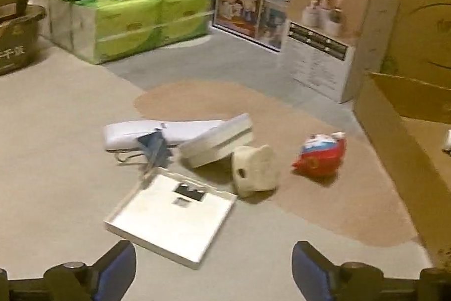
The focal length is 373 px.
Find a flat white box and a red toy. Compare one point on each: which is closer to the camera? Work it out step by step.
Flat white box: at (172, 216), depth ≈ 32.4 cm
Red toy: at (319, 152), depth ≈ 37.1 cm
Comparison: 32.4 < 37.1
Closer to the camera: flat white box
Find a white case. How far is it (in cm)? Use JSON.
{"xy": [218, 140], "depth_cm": 34.1}
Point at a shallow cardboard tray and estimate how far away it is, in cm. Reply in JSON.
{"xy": [389, 125], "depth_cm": 41.3}
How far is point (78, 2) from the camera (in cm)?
52.0
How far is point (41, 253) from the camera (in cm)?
27.2
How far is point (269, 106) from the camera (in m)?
0.51
